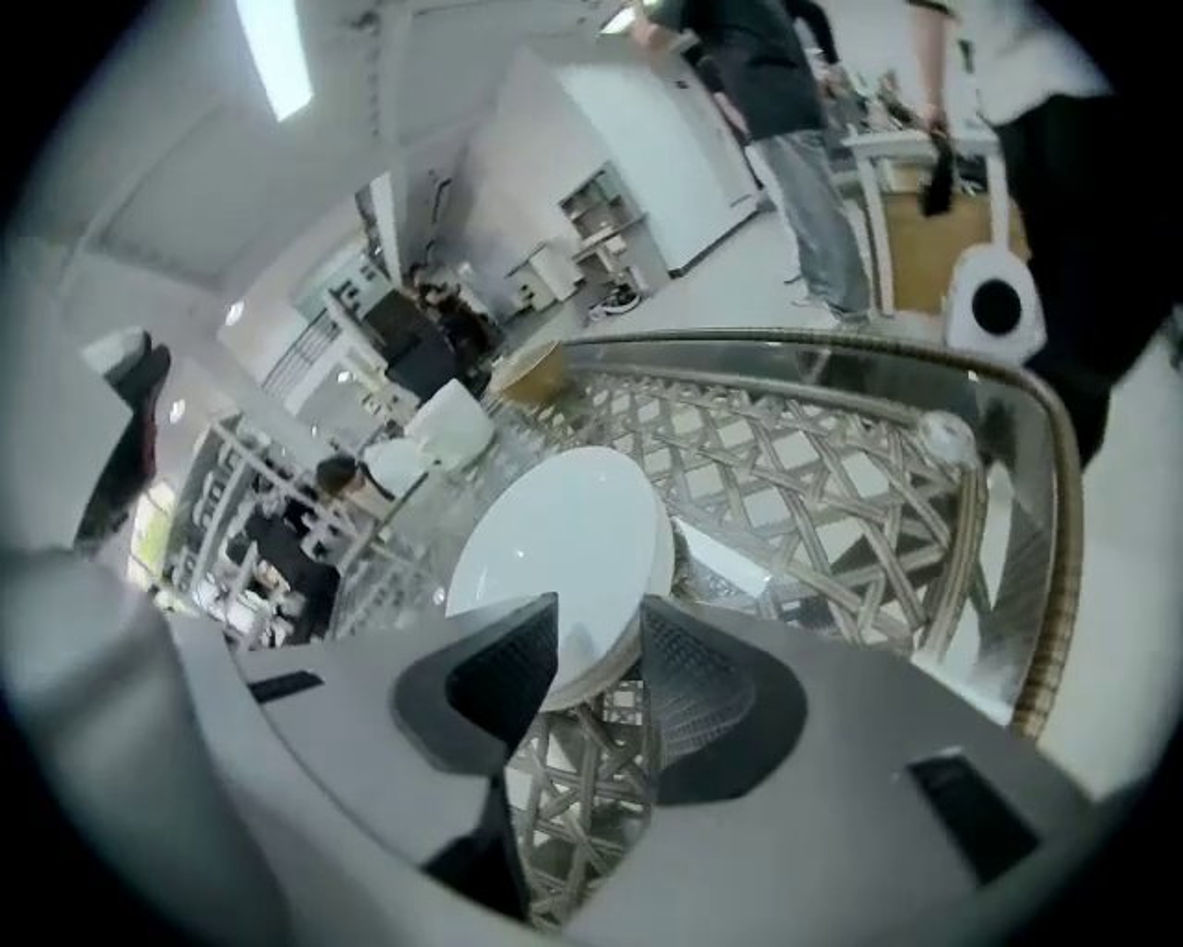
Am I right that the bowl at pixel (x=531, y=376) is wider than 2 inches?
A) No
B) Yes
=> B)
